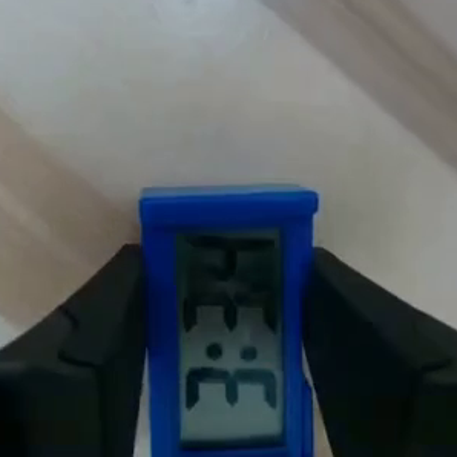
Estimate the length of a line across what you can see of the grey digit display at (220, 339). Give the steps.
Actual size: about 2.0 cm
Edge pixels: (180, 341), (281, 338)
Size in pixels = sqrt((281 - 180)^2 + (341 - 338)^2) = 101 px
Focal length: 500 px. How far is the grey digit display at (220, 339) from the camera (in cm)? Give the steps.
Depth = focal length * actual size / size in pixels = 500 * 2.0 / 101 = 9.9 cm
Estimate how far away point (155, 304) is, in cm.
9.4
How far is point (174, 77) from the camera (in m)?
0.109
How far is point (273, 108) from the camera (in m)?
0.111
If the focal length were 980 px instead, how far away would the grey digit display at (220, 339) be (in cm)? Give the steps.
Depth = focal length * actual size / size in pixels = 980 * 2.0 / 101 = 19.4 cm
